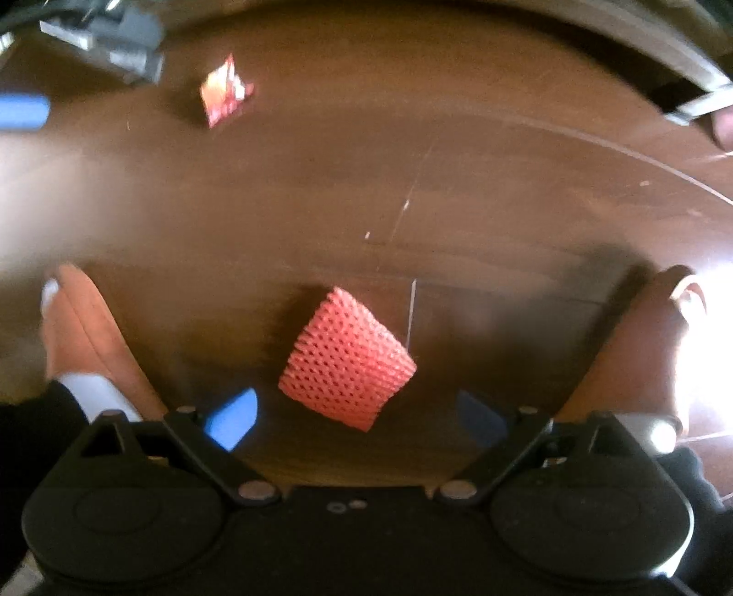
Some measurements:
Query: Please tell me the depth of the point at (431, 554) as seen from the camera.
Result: ~42 millimeters
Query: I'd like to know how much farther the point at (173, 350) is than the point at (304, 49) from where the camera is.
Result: ~66 millimeters
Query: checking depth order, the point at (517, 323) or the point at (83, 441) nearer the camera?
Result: the point at (83, 441)
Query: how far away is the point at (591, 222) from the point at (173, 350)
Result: ~397 millimeters
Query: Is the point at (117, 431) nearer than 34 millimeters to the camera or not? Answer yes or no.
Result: no
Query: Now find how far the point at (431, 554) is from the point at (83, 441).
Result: ~86 millimeters
